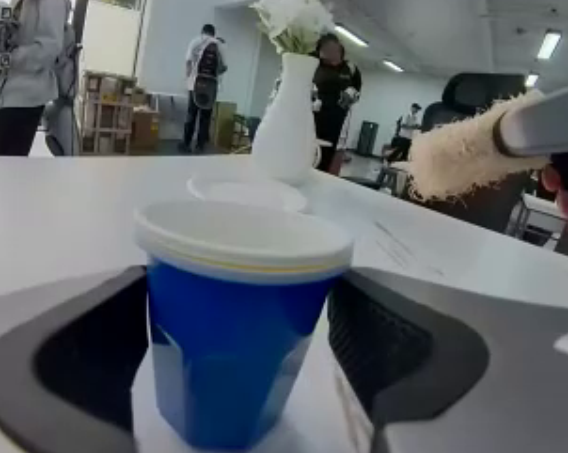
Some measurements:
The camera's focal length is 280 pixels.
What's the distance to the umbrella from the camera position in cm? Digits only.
not in this picture

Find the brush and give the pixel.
(474,153)

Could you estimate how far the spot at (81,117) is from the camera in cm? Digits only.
226.7

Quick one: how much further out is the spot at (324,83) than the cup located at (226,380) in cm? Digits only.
170.4

